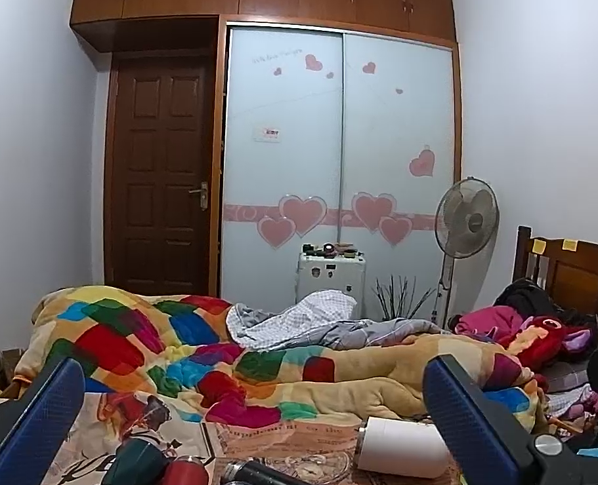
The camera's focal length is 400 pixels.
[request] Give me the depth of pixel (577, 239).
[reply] 1.39 metres
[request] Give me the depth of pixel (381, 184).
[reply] 2.41 metres
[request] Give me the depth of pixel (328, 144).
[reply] 2.36 metres
